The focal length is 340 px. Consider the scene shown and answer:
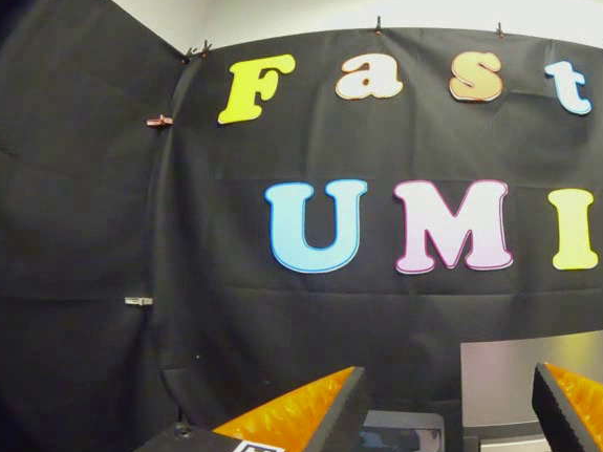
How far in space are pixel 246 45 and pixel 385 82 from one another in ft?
2.32

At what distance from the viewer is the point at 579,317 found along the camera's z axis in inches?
29.01

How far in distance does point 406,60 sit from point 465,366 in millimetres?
1187

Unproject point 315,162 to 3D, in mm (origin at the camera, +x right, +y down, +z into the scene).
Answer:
(35, -231, 1095)

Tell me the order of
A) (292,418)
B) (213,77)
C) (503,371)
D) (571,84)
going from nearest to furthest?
(292,418)
(503,371)
(571,84)
(213,77)

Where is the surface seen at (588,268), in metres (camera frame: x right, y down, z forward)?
(0.841, 0.153, 0.755)

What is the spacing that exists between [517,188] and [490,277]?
13.29 inches

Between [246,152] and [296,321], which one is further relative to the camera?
[246,152]

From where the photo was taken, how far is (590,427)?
60mm

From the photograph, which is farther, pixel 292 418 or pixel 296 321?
pixel 296 321

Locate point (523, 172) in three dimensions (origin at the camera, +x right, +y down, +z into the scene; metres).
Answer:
(0.678, -0.205, 0.898)

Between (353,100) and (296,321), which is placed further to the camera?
(353,100)

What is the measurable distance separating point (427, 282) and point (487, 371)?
57.9 centimetres

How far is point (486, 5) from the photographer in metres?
1.08

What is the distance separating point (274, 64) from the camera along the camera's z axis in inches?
49.67

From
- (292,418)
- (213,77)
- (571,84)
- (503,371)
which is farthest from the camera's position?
(213,77)

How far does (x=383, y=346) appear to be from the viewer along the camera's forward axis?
0.91m

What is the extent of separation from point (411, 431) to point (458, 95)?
1.14m

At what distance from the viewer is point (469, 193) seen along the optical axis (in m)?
0.94

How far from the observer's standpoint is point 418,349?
878 millimetres

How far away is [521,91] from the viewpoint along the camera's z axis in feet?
3.13

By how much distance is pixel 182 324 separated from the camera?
1118 mm

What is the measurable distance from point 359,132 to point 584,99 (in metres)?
0.86
